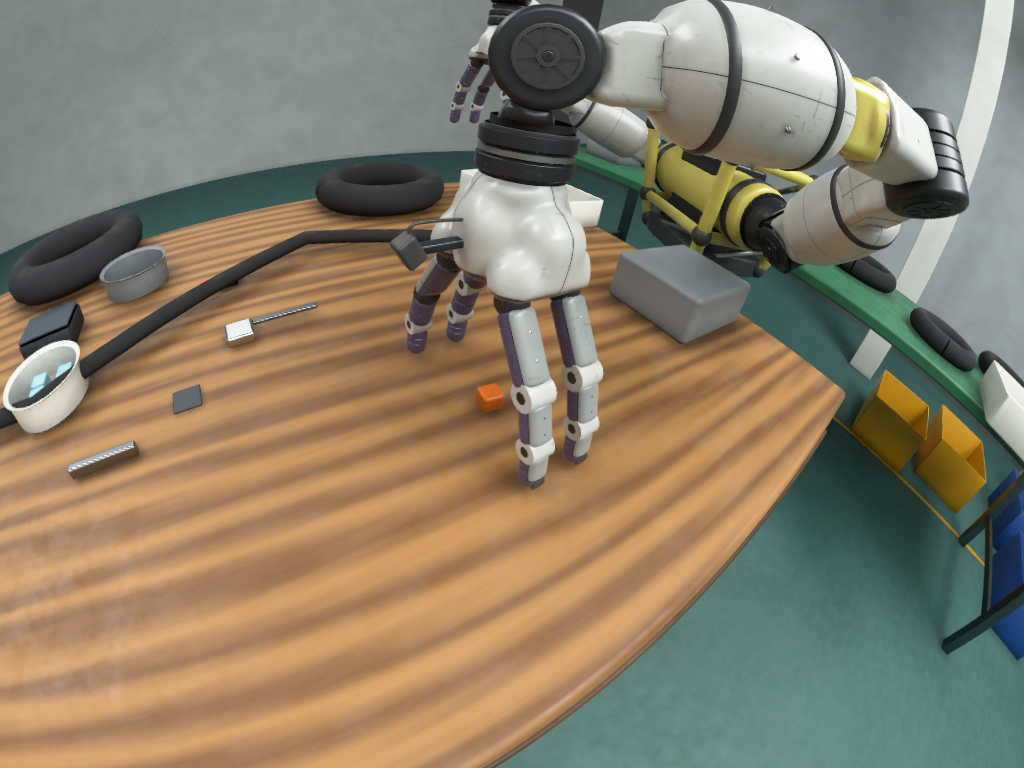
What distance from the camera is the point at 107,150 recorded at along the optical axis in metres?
2.730

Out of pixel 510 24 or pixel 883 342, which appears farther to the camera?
pixel 883 342

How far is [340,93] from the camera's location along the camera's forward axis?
13.629 ft

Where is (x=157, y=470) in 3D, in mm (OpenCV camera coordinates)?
(-374, 91, 343)

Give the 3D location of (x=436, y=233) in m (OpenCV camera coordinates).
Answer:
(-0.068, -0.136, 0.371)

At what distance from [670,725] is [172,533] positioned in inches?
48.51

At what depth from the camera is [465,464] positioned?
0.431 m

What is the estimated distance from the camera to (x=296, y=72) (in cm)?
365.5

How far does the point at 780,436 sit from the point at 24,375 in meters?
1.111

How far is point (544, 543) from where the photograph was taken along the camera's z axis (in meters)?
0.375

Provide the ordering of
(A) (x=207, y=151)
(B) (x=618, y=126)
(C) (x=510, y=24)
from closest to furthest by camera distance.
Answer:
(C) (x=510, y=24) < (B) (x=618, y=126) < (A) (x=207, y=151)

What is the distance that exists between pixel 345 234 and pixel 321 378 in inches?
14.68

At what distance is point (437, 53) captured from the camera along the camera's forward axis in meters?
4.473

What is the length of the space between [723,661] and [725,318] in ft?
3.415

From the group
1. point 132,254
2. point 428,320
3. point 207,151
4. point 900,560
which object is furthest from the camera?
point 207,151

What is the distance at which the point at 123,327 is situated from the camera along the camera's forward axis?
49.8cm

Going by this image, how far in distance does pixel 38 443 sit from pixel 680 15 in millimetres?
807

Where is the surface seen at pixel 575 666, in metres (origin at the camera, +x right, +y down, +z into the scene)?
(0.050, 0.223, 0.288)

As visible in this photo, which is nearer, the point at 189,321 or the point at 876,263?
the point at 189,321

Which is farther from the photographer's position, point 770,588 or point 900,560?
point 900,560

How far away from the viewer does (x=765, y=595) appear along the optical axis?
1204 mm

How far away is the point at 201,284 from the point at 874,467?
286.9 centimetres

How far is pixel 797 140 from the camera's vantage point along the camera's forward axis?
9.56 inches
